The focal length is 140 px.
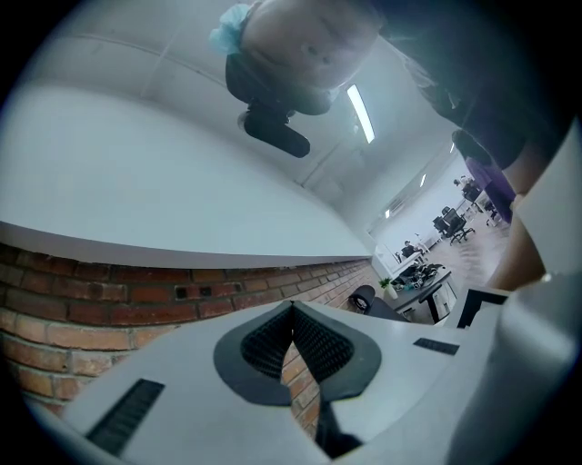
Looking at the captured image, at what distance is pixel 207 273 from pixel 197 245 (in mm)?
151

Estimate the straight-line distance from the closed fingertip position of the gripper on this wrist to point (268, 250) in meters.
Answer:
0.43

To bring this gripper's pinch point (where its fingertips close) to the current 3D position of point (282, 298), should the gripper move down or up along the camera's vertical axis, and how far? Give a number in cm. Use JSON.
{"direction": "down", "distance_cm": 23.8}

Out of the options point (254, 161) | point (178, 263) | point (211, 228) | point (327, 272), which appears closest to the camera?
point (178, 263)

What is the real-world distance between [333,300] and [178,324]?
85.5 cm

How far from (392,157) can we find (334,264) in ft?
10.99

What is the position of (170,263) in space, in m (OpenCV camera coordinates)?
(-0.325, 0.081, 0.297)

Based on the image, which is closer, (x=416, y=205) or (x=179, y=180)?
(x=179, y=180)

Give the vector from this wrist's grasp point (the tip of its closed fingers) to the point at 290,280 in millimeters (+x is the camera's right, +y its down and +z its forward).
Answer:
(-10, 194, 601)

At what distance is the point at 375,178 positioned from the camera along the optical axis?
2.96m

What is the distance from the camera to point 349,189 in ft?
10.61

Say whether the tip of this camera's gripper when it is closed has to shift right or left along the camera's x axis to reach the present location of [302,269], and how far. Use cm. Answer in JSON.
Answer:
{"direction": "right", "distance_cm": 6.4}

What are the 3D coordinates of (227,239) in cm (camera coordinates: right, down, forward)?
(-20.5, 1.8, 42.2)

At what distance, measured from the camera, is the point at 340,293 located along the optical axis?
98.3 centimetres

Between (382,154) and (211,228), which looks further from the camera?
(382,154)

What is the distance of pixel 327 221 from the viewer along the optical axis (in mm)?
1796

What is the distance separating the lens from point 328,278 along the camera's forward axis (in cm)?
101.7

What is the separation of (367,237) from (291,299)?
10.443 feet

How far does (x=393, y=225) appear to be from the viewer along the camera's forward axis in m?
5.20

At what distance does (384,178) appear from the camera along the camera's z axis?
287.8 centimetres

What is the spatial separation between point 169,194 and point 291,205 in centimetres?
89.7

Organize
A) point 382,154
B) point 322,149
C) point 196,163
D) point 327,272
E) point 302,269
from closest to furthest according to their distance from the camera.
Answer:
point 196,163
point 302,269
point 327,272
point 322,149
point 382,154

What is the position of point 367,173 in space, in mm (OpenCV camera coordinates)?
(1918, -1503, 3009)

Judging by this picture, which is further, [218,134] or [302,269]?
[218,134]

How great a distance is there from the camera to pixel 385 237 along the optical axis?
17.303 ft

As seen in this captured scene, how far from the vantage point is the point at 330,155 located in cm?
199.7

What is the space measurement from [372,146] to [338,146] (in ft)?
4.05
